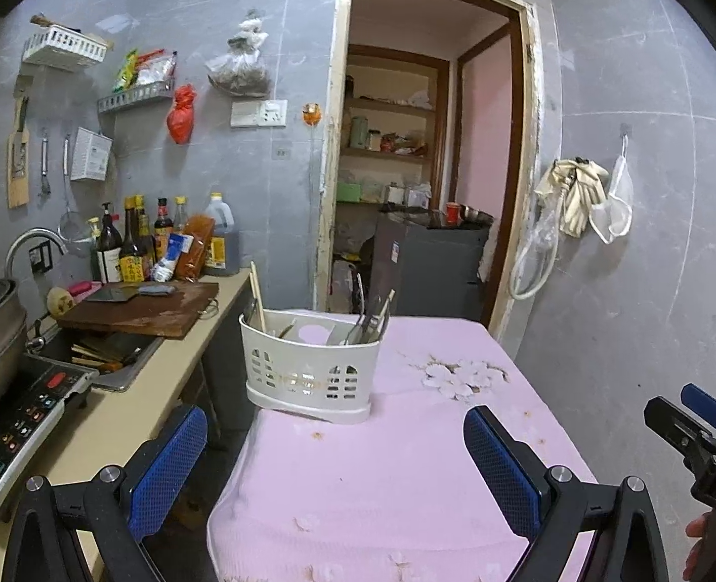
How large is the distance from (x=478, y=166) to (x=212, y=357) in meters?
1.71

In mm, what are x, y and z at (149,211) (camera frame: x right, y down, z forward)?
(-685, -284, 848)

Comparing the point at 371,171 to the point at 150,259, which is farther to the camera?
the point at 371,171

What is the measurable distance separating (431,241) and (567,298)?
0.67 m

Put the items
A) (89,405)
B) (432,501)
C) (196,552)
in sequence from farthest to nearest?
(196,552) > (89,405) > (432,501)

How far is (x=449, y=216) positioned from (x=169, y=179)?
4.119 feet

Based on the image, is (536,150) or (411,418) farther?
(536,150)

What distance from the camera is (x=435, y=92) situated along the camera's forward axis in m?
1.91

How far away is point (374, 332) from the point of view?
0.38 meters

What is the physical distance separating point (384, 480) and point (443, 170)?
2140mm

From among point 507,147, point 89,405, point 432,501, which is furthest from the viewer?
point 507,147

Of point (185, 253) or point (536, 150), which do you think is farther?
point (536, 150)

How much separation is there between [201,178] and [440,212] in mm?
1637

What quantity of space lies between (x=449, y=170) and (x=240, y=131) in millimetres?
1612

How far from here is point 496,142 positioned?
142.5cm

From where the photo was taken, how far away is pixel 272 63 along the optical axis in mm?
745

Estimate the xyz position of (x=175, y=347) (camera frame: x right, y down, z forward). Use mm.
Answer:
(-336, 99, 499)

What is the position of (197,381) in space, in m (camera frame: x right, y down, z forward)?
(-0.528, 0.293, 0.900)

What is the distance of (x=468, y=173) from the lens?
178.9cm

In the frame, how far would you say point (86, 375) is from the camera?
296 millimetres

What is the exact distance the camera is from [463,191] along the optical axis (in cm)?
188.3

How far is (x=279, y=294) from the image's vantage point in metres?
1.01

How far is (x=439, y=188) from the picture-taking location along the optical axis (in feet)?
6.88
